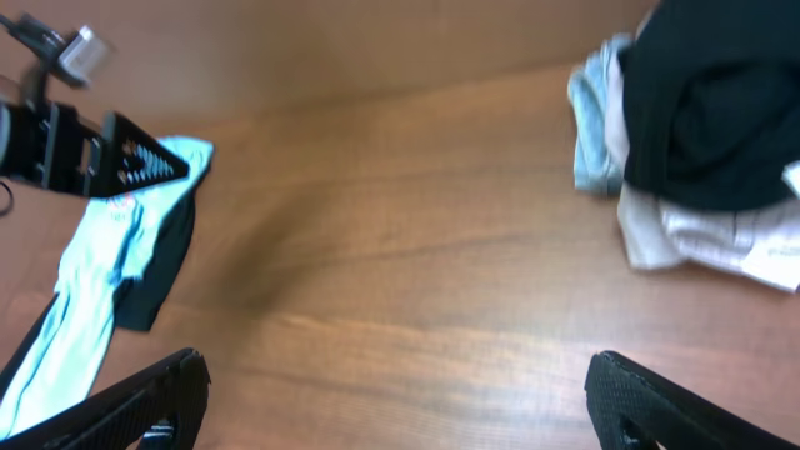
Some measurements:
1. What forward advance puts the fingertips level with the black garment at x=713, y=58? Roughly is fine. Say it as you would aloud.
two hundred fifty-five millimetres
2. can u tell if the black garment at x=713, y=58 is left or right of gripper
right
